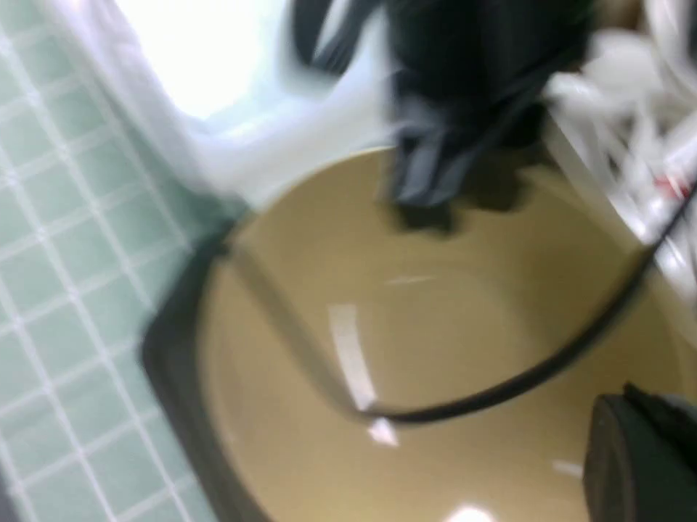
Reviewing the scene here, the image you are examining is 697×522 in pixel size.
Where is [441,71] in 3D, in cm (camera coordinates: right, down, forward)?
(2.9, -5.8, 20.1)

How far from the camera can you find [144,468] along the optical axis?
42.8 cm

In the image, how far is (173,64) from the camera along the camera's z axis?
1.650 feet

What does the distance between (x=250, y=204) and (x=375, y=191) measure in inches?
4.69

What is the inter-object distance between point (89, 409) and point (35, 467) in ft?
0.15

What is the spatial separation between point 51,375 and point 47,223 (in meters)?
0.10

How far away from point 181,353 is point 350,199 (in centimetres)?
16.0

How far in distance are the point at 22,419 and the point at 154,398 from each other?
82mm

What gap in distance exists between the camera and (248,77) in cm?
50.6

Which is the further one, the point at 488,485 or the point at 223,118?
the point at 223,118

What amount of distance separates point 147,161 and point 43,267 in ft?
0.33

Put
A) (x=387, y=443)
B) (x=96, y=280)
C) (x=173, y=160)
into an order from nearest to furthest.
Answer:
(x=173, y=160), (x=387, y=443), (x=96, y=280)

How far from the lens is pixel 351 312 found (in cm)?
40.8

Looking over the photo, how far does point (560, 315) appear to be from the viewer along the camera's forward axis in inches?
14.69

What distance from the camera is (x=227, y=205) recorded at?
1.569 feet

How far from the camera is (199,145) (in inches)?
13.00

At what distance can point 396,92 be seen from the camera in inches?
8.32

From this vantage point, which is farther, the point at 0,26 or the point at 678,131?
the point at 0,26

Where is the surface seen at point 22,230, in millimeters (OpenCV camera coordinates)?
(-223, -21, 473)

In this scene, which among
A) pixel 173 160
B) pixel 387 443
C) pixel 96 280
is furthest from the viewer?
pixel 96 280

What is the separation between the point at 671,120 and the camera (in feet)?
1.34

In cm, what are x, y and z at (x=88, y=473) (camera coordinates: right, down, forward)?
(-16.2, 13.4, 42.7)
